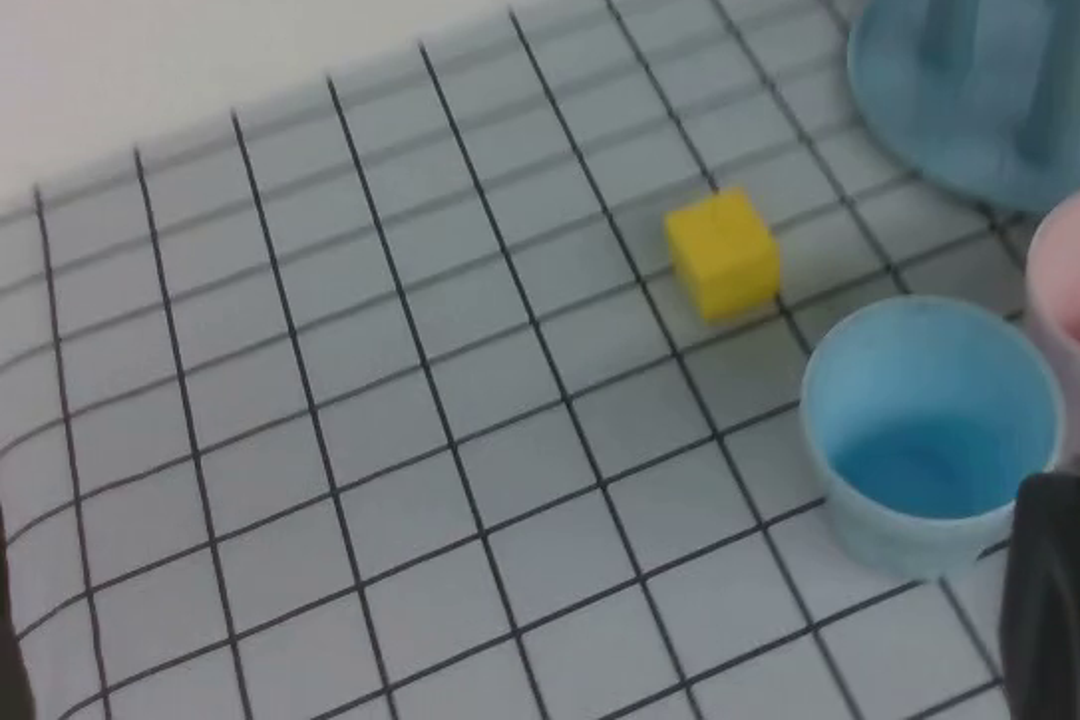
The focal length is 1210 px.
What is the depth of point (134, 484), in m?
0.475
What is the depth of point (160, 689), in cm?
43.0
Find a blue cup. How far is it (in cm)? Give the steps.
Location: (929, 402)
Endpoints: (899, 298), (975, 560)
Apparent size = √((975 − 899)² + (560 − 298)²) = 273 px
True size ≈ 9.1 cm
Distance from the camera = focal length × true size ÷ apparent size = 1210 × 9.1 ÷ 273 = 40.3 cm
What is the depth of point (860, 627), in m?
0.416
